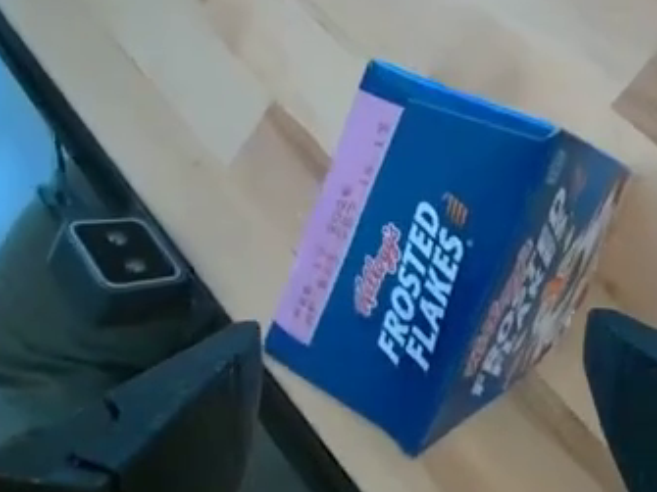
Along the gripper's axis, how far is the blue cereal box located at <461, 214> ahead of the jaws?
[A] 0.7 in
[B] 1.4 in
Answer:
[A] 0.7 in
